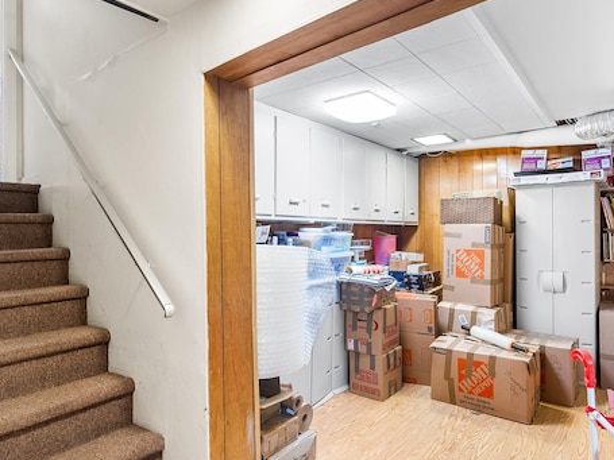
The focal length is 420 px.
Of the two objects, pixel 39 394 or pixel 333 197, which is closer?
pixel 39 394

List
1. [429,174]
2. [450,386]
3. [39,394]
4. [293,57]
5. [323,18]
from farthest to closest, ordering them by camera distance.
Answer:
[429,174]
[450,386]
[39,394]
[293,57]
[323,18]

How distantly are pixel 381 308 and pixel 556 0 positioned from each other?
2.42m

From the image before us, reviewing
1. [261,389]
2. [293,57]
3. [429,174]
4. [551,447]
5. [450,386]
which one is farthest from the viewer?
[429,174]

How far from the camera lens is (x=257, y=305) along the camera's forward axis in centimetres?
173

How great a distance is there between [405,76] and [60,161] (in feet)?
6.68

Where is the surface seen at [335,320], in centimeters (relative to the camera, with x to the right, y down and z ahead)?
(25, 75, 345)

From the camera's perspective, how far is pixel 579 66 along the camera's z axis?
238cm

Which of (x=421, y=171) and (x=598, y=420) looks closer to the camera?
(x=598, y=420)

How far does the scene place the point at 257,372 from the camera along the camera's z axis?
1675mm

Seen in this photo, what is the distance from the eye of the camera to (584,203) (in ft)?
11.9

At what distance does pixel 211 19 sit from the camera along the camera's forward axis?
146 centimetres

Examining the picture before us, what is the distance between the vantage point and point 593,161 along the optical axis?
3562 mm

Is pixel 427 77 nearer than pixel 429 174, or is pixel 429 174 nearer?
pixel 427 77

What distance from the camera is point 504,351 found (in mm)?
3042

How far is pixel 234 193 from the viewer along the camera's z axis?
1.58 meters

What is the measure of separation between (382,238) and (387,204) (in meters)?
0.40

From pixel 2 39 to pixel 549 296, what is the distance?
185 inches

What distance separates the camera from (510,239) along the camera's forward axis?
13.0 ft

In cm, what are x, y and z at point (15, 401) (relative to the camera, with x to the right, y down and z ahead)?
(-105, 62, 163)

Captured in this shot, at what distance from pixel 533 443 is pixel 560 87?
2383 millimetres

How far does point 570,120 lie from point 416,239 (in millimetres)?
2107

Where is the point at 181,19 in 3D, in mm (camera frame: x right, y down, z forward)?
(-462, -788, 1586)
